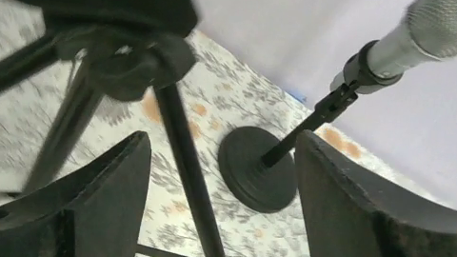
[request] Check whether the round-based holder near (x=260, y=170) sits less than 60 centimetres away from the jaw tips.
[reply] Yes.
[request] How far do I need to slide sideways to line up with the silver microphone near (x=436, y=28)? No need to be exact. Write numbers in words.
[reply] Right fourteen centimetres.
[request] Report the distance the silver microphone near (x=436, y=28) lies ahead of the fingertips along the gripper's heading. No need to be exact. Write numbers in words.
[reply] Twelve centimetres.
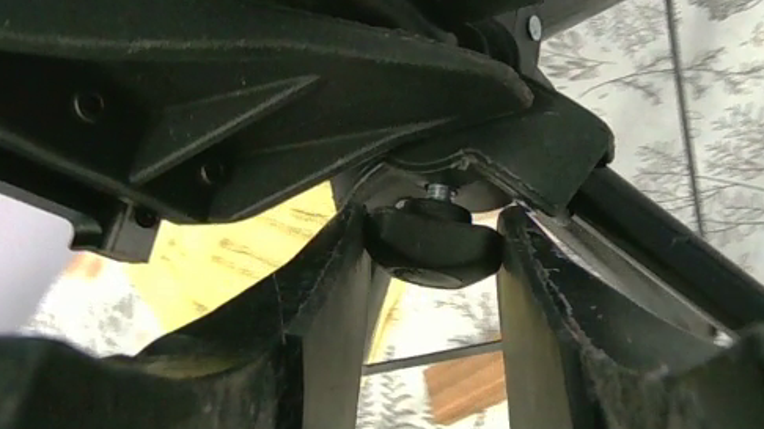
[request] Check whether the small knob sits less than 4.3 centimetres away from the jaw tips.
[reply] Yes.
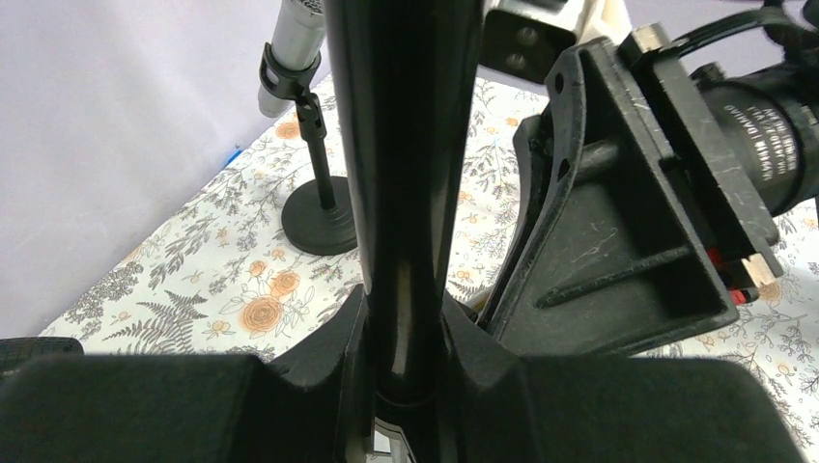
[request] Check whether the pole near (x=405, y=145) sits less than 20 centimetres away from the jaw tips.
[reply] Yes.
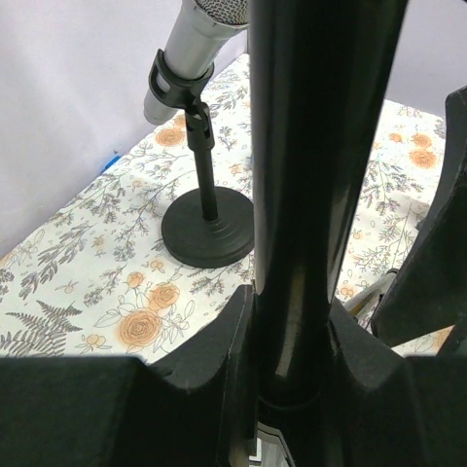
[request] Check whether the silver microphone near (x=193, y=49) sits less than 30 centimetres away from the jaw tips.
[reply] Yes.
